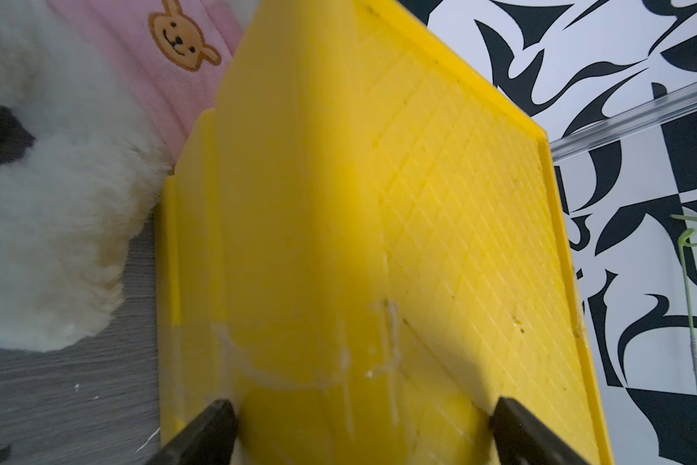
Must the jaws be moved left so they line up with the small orange bear-face emblem? (yes/no)
=> yes
What direction, left or right, puts the gripper in line with the white plush toy?
=> left
From the tips of the fingers, how far forward along the approach axis is the small orange bear-face emblem?
=> 15.2 cm
